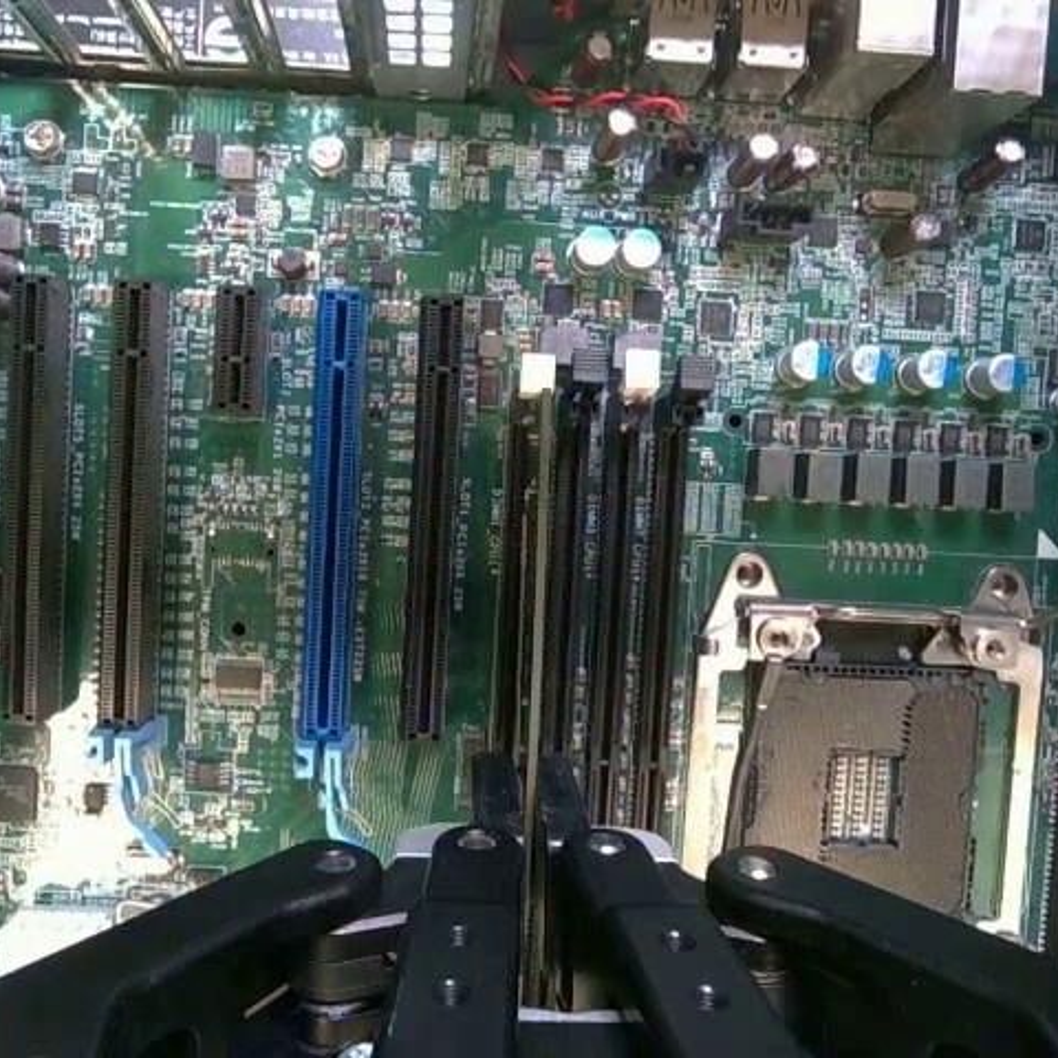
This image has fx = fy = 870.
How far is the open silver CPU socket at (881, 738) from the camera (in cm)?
19.5
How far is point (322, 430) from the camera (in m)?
0.173
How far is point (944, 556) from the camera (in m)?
0.185
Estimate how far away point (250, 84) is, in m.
0.179
